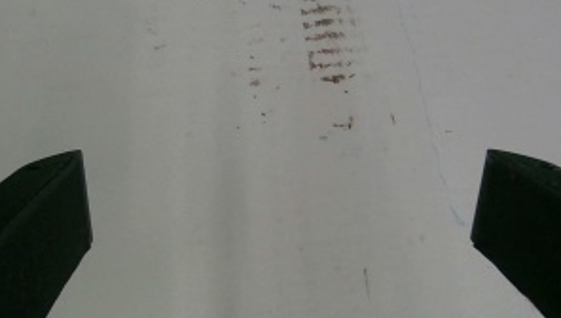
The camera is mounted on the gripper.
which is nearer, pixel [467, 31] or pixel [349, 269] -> Pixel [349, 269]
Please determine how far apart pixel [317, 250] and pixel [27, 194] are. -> 19.4 centimeters
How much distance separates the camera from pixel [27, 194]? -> 7.1 centimeters
